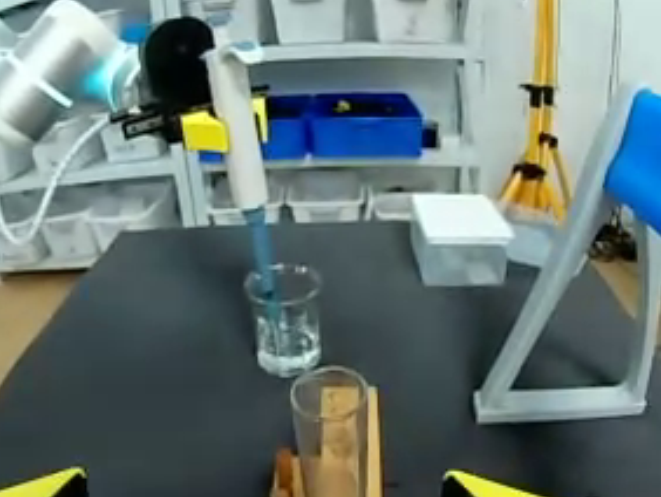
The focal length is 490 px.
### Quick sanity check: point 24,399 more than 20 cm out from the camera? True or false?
True.

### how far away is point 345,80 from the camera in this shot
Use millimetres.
About 2248 mm.

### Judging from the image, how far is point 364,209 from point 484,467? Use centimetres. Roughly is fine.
About 176 cm apart.

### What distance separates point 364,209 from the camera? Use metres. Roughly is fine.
Roughly 2.06 m.

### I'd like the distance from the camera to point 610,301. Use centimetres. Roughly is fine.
Close to 53 cm.

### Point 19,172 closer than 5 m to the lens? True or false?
True.

